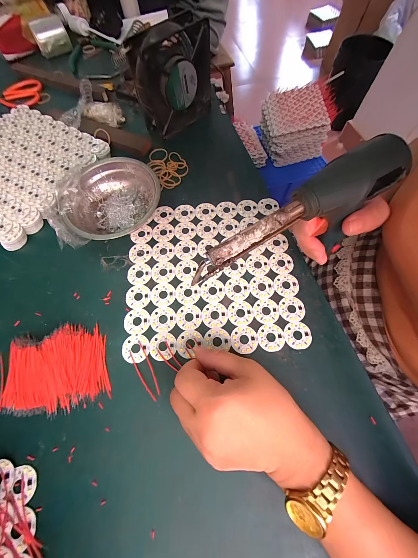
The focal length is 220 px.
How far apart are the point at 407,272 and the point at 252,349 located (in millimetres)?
169

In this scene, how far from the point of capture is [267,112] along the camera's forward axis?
0.94 metres

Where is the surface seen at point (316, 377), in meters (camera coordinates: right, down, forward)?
(0.117, 0.107, 0.240)

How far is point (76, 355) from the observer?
23.9cm

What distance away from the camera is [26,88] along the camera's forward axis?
443 millimetres

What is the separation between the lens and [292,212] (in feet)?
0.56

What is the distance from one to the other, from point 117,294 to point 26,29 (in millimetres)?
648

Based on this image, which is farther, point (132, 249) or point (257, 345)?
point (132, 249)

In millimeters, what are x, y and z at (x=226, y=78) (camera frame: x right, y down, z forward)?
(84, -992, 1089)

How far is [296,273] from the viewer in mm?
284

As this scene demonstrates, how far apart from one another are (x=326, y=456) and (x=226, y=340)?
0.13 meters

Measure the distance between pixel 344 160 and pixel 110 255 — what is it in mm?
279

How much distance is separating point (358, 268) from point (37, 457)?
432 mm

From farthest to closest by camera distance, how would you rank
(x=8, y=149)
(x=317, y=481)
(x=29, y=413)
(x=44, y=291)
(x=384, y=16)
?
(x=384, y=16) → (x=8, y=149) → (x=44, y=291) → (x=29, y=413) → (x=317, y=481)

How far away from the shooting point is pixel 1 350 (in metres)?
0.25

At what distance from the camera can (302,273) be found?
28.3 cm

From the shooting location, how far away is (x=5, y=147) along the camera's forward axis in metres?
0.36

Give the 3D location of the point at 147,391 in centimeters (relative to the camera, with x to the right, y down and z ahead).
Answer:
(-6.4, 11.7, 23.1)

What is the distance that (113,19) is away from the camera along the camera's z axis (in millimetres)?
537

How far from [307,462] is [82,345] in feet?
0.78

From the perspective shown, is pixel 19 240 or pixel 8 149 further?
pixel 8 149

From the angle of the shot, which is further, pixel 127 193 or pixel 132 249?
pixel 127 193

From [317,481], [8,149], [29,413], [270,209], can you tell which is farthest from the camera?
[8,149]
